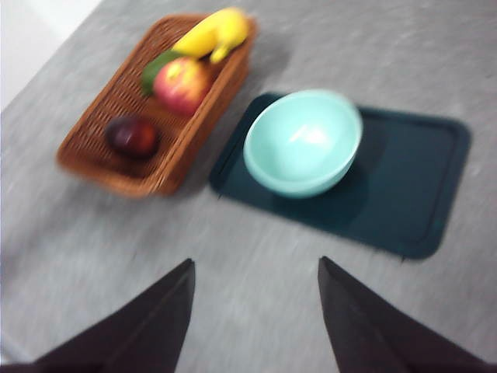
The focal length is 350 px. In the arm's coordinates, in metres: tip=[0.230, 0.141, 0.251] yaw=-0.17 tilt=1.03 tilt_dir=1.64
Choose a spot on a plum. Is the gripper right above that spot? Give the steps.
Plum: pixel (132, 136)
Spot straight below the gripper: (351, 367)
Error right in the image ≈ -0.230 m
Error up in the image ≈ 0.268 m
Image right, in the arm's axes = (cos(yaw), sin(yaw)) = (cos(-0.17), sin(-0.17)) = (0.986, -0.169)
Image up, in the arm's axes = (-sin(yaw), cos(yaw)) = (0.169, 0.986)
Move = error right × image right + error up × image up = -0.230 × (0.986, -0.169) + 0.268 × (0.169, 0.986) = (-0.181, 0.303) m
New position = tip + move = (0.230, 0.141) + (-0.181, 0.303) = (0.049, 0.444) m
Distance to move = √((-0.181)² + 0.303²) = 0.353 m
Lined up (within 0.02 m)? 0.353 ≥ 0.02, so no
